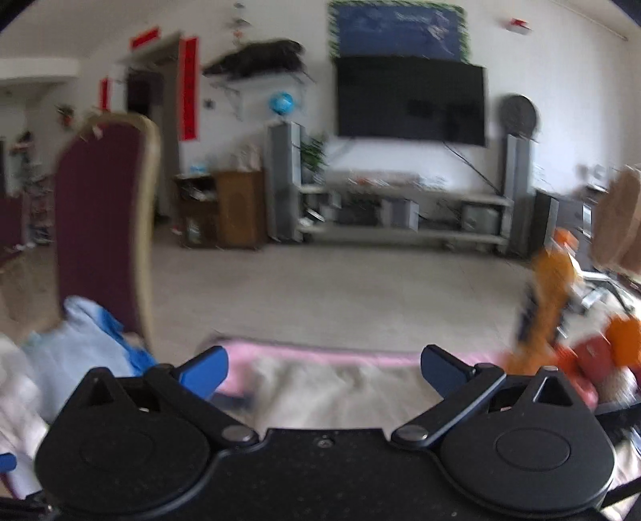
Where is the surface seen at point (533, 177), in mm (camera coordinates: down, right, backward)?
(-791, 1648, -1855)

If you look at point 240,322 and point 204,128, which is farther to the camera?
point 204,128

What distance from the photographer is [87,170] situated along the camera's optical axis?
1.433ft

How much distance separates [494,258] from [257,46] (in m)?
2.581

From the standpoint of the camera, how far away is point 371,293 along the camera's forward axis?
66.06 inches

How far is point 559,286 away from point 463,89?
87.36 inches

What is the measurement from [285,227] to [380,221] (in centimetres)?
77.2

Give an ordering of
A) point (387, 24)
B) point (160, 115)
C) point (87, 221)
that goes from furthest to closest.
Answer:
point (160, 115), point (387, 24), point (87, 221)

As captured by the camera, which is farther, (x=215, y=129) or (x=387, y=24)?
(x=215, y=129)

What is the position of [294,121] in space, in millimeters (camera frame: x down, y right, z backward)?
(-1279, -263, -2206)

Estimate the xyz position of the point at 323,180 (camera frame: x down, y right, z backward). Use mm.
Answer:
(-772, -21, -2301)

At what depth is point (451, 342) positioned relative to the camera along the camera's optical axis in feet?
3.969

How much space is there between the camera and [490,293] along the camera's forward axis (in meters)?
1.634

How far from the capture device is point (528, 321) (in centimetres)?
39.2

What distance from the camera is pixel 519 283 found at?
5.721 ft

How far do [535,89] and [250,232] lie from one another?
9.057 ft

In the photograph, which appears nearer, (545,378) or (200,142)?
(545,378)

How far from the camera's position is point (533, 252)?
197.7 centimetres

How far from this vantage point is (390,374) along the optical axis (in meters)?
0.506

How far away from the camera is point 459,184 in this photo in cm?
216.8

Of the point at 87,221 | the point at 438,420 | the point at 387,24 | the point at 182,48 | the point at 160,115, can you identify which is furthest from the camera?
the point at 160,115

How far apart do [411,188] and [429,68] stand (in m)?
1.028

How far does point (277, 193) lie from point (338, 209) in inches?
19.81
